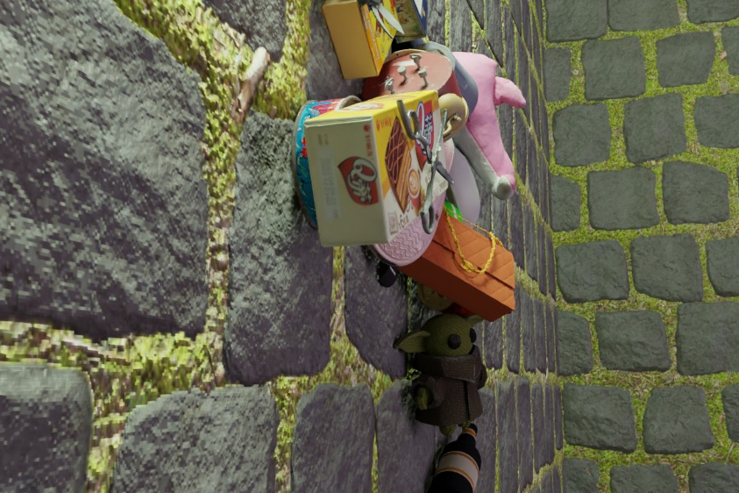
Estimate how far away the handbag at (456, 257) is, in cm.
105.1
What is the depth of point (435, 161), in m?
0.75
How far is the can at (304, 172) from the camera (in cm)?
79.0
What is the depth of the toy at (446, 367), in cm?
105.2
